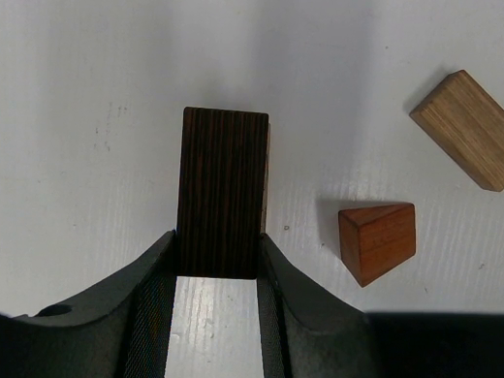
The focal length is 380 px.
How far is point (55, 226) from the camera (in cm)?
22.1
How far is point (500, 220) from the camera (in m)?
0.208
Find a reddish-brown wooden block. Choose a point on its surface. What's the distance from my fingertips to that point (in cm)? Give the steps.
Where the fingertips would meet: pixel (217, 241), depth ≈ 14.9 cm
Reddish-brown wooden block: pixel (376, 235), depth ≈ 18.0 cm
Ahead = object depth − fingertip depth = 18.0 − 14.9 = 3.1 cm
Right of the fingertips ≈ 7.5 cm
Down from the fingertips ≈ 0.1 cm
Distance = √(ahead² + right² + down²) = √(3.1² + 7.5² + 0.1²) = 8.1 cm
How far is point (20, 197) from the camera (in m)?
0.219
